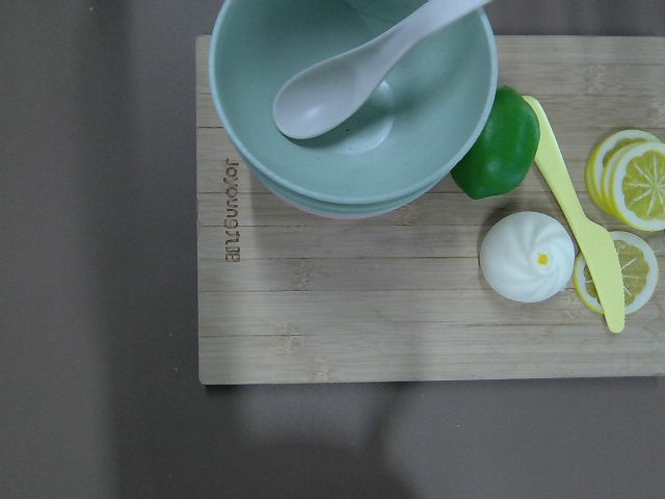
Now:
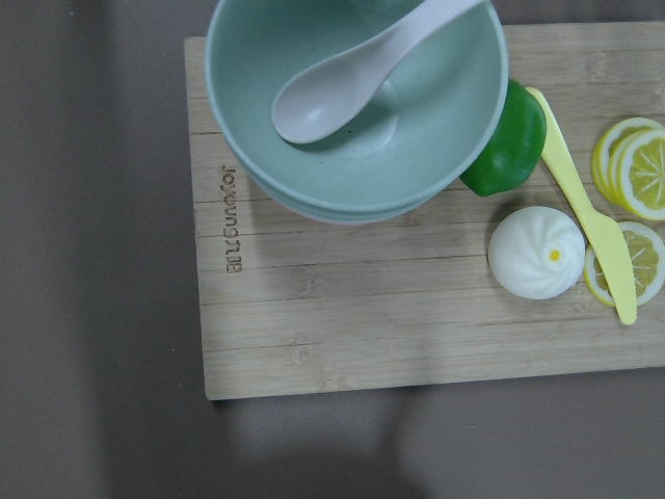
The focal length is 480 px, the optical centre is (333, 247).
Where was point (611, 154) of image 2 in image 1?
[605, 164]
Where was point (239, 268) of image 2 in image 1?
[237, 258]
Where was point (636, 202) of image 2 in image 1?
[628, 212]
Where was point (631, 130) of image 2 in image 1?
[626, 141]
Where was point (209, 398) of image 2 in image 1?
[202, 382]
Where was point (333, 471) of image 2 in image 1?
[319, 461]
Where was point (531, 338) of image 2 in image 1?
[519, 341]
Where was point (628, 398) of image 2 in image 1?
[614, 406]
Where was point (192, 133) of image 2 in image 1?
[200, 127]
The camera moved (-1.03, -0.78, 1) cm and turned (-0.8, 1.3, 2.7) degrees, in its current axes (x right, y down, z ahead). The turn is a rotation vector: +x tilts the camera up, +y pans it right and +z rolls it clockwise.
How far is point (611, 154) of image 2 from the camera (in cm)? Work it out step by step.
Match in image 1: (605, 164)
Lens distortion: small
With the camera's turn undone = (605, 164) rotated by (0.8, -1.3, -2.7) degrees = (587, 146)
Parallax in x = 587 − 611 = -24 px
Pixels from centre = 587 − 333 = 254 px
Depth = (focal length × move right − pixels from centre × move ahead) / parallax = (480 × (-1.03) − 254 × 1) / (-24) = (-494.4 − 254) / (-24) = -748.4 / (-24) = 31.2 cm
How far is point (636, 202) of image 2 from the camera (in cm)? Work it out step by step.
Match in image 1: (628, 212)
Lens distortion: small
With the camera's turn undone = (628, 212) rotated by (0.8, -1.3, -2.7) degrees = (611, 192)
Parallax in x = 611 − 636 = -25 px
Pixels from centre = 611 − 333 = 278 px
Depth = (focal length × move right − pixels from centre × move ahead) / parallax = (480 × (-1.03) − 278 × 1) / (-25) = (-494.4 − 278) / (-25) = -772.4 / (-25) = 30.9 cm
